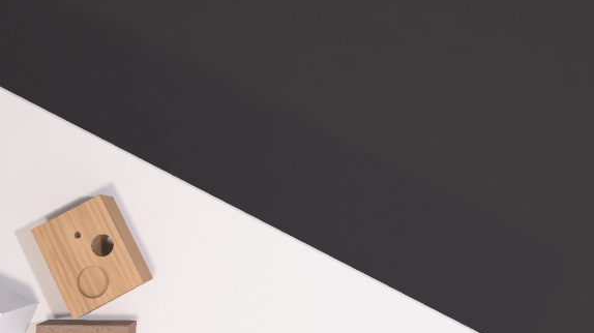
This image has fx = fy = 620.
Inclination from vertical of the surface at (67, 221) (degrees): 90 degrees
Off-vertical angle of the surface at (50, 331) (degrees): 89 degrees
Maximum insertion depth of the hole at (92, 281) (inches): 0.3 inches
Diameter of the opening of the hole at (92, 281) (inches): 1.1 inches
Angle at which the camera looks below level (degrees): 84 degrees
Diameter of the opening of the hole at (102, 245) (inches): 0.8 inches
